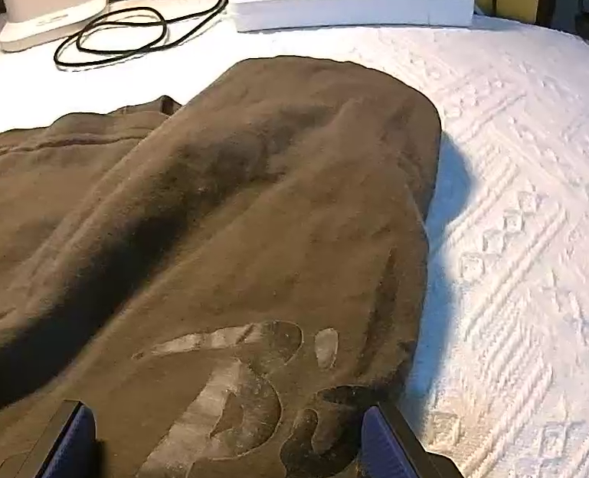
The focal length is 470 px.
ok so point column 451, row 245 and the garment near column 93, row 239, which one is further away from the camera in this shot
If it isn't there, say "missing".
point column 451, row 245

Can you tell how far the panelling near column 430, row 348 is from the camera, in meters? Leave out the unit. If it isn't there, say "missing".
missing

